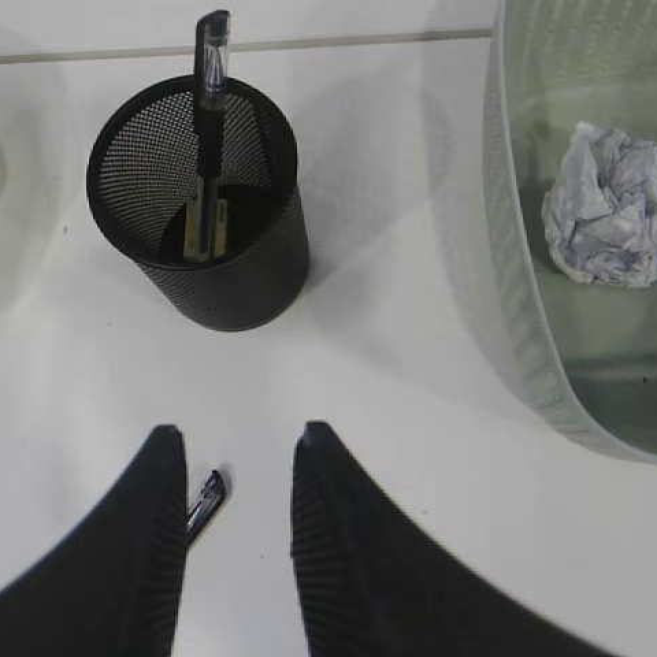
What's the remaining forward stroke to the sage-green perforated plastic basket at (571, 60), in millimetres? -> 244
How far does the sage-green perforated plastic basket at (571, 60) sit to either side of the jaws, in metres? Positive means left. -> -0.169
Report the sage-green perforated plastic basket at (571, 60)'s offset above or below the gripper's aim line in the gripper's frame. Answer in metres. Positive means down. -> -0.044
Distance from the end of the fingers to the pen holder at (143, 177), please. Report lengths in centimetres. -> 20.8
